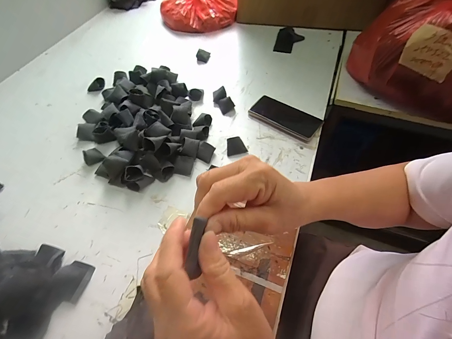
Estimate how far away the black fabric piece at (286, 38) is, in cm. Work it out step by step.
Opposite edges: (275, 39), (304, 39)
Actual size parallel to the image plane ~ 8.5 cm
Size in the image = 304 - 275 = 29 px
Focal length ~ 240 px
Distance from the camera = focal length * actual size / size in the image = 240 * 8.5 / 29 = 70.3 cm
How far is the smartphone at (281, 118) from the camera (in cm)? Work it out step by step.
Opposite edges: (253, 104), (315, 132)
Actual size parallel to the image plane ~ 15.8 cm
Size in the image = sqrt((315 - 253)**2 + (132 - 104)**2) = 68 px
Distance from the camera = focal length * actual size / size in the image = 240 * 15.8 / 68 = 55.8 cm
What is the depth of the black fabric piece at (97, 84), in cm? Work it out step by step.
Opposite edges: (102, 77), (88, 92)
Actual size parallel to the image plane ~ 5.2 cm
Size in the image = sqrt((102 - 88)**2 + (92 - 77)**2) = 21 px
Distance from the camera = focal length * actual size / size in the image = 240 * 5.2 / 21 = 59.4 cm
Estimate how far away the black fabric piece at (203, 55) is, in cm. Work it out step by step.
Opposite edges: (196, 53), (209, 59)
Actual size parallel to the image plane ~ 4.1 cm
Size in the image = sqrt((209 - 196)**2 + (59 - 53)**2) = 14 px
Distance from the camera = focal length * actual size / size in the image = 240 * 4.1 / 14 = 70.3 cm
